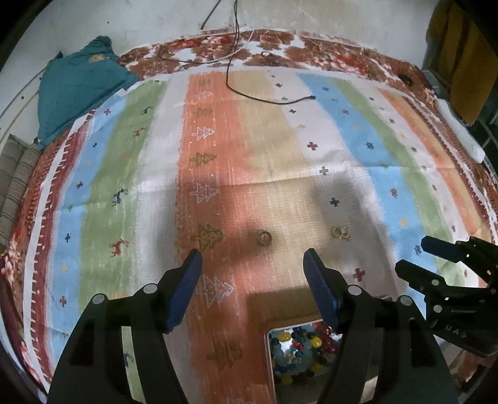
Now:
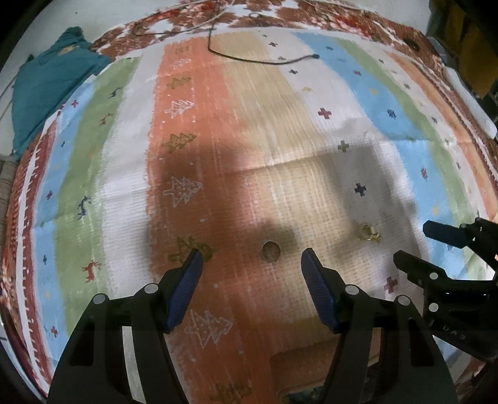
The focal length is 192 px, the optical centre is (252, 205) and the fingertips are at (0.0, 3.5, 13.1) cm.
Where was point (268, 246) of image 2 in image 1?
[262, 235]
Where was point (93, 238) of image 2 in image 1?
[124, 222]
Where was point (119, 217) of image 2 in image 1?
[152, 207]
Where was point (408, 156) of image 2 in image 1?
[379, 179]
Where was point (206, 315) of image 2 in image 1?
[214, 279]
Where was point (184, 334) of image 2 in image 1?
[195, 294]
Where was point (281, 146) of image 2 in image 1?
[277, 169]
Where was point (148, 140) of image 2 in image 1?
[179, 154]
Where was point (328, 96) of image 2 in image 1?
[317, 132]
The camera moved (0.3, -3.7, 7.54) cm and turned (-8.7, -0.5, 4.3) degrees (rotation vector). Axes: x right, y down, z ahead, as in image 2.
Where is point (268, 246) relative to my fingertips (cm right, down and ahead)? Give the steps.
Same point in image 1: (262, 235)
Lens distortion: small
With the camera's turn undone = (262, 235) rotated by (8.7, 0.5, -4.3) degrees = (265, 205)
Parallax in y = 205 - 246 = -41 px
Pixels from centre = 205 - 205 = 0 px
Depth = (focal length × move down - pixels from centre × move ahead) / parallax = (192 × (-3.7) - 0 × 7.54) / (-41) = (-710.4 - 0) / (-41) = -710.4 / (-41) = 17.3 cm
Right of the camera ≈ 1.5 cm
Down from the camera ≈ 3.9 cm
Offset = (right, down, depth) - fingertips = (1.5, 3.9, 17.3) - (0.0, 3.5, 13.1) = (1.5, 0.4, 4.2) cm
If I closed now, would that point be between the fingertips? no
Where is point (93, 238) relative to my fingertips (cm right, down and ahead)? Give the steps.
Same point in image 1: (124, 222)
Lens distortion: too large to triangulate
Depth by eye ≈ 16.3 cm
Right of the camera ≈ -18.5 cm
Down from the camera ≈ 3.9 cm
Offset = (right, down, depth) - fingertips = (-18.5, 3.9, 16.3) - (0.0, 3.5, 13.1) = (-18.5, 0.4, 3.2) cm
If I closed now, would that point be between the fingertips? no
